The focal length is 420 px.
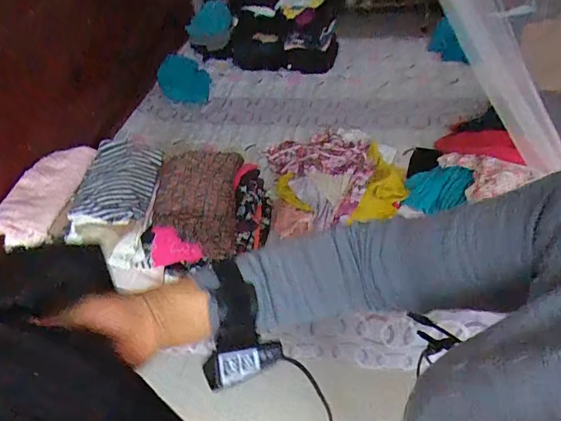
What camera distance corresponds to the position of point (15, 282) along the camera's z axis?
1.141 meters

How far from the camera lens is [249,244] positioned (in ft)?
3.672

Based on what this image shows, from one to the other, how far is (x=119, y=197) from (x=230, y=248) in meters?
0.316

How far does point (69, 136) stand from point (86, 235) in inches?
15.16

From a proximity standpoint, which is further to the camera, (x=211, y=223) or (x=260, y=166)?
(x=260, y=166)

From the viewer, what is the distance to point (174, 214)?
41.23 inches

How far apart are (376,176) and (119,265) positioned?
0.790 m

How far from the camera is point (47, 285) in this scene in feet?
3.878

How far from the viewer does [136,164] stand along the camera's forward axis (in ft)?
3.716

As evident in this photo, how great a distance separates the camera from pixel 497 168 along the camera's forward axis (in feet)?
3.820

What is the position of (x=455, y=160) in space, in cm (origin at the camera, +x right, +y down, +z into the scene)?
(52.2, -14.8, 123.6)

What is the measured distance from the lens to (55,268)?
117.8 cm

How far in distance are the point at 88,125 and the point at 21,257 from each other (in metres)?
0.424

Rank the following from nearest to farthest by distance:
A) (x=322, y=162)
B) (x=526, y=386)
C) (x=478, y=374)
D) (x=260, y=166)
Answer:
(x=526, y=386) → (x=478, y=374) → (x=322, y=162) → (x=260, y=166)

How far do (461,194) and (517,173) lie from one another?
0.148 m

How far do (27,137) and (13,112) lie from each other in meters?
0.073

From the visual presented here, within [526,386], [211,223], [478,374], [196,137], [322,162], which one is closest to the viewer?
[526,386]

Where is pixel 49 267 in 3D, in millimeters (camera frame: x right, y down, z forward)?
(-651, 161, 1168)

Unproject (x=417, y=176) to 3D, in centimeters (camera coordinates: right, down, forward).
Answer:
(41.1, -10.1, 124.9)

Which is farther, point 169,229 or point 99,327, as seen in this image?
point 169,229

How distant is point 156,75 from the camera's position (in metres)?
1.857

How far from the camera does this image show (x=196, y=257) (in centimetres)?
103.7

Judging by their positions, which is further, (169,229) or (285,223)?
(285,223)
